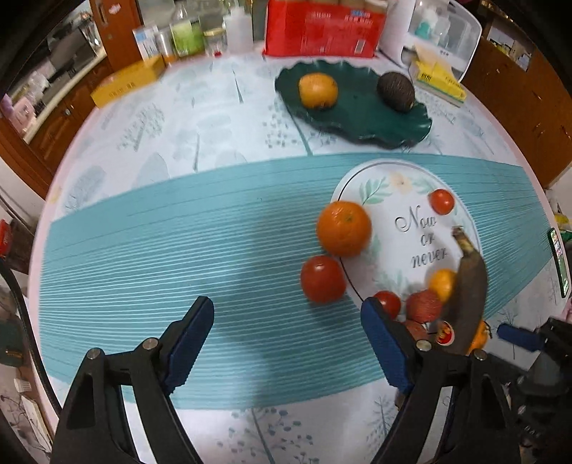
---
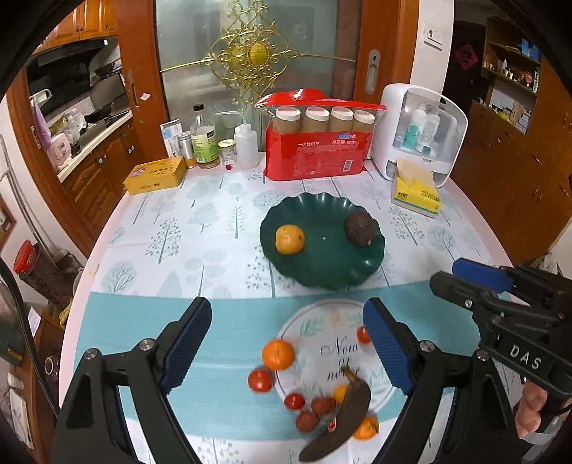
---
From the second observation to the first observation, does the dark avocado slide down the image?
no
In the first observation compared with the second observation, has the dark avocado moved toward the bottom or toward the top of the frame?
toward the top
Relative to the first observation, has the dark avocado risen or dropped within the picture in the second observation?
dropped
